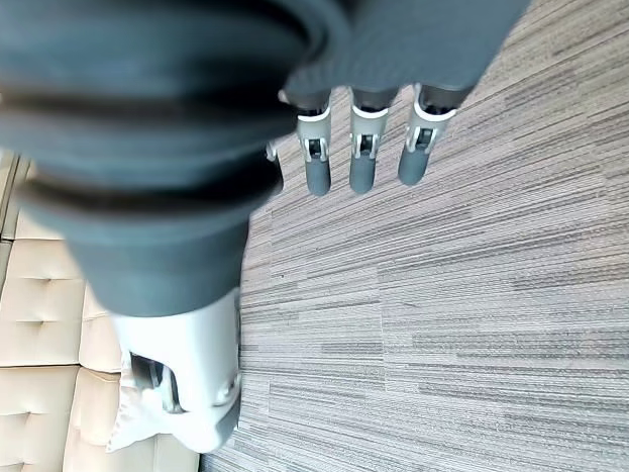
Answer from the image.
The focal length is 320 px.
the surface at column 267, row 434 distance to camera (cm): 93
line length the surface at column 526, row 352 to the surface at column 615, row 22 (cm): 56
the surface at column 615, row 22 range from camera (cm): 54
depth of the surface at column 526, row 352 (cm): 55
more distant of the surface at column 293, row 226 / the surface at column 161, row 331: surface at column 293, row 226
